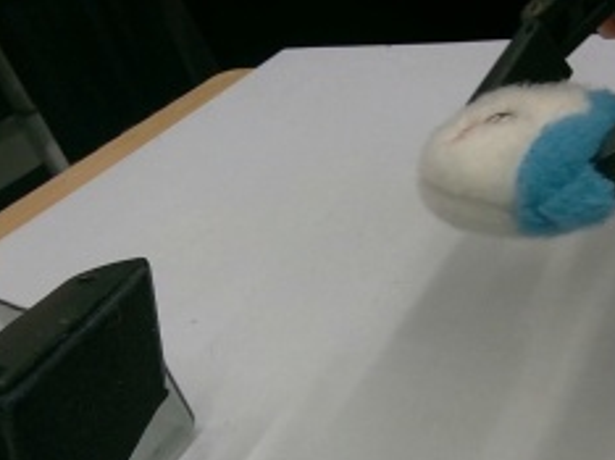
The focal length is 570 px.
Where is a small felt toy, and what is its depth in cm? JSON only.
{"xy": [513, 182], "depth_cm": 13.5}
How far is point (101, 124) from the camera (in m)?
2.29
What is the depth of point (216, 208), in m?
0.37
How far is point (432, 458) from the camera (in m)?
0.20
